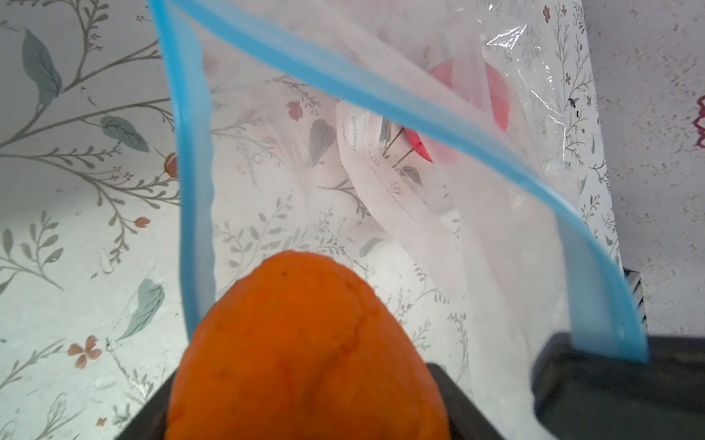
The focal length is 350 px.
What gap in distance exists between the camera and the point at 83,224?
0.142m

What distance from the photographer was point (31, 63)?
0.124 meters

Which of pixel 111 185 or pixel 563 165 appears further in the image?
pixel 563 165

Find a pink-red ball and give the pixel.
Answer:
(480, 91)

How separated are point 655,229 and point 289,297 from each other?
26.64 inches

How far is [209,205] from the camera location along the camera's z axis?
178mm

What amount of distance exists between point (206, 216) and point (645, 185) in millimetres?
628

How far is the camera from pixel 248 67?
7.28 inches

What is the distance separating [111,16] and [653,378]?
0.697 feet

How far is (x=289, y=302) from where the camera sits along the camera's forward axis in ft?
0.241

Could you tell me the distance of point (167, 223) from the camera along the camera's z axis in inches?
6.49

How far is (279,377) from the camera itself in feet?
0.219

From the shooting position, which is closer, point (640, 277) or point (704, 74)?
point (704, 74)

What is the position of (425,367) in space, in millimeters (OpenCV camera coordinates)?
(16, 31, 87)

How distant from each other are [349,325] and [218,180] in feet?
0.435

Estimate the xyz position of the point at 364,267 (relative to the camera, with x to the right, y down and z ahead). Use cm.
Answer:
(0.6, 3.0, 25.1)

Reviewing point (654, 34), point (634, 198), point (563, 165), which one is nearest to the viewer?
point (563, 165)

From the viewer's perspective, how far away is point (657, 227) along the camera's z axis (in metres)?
0.573
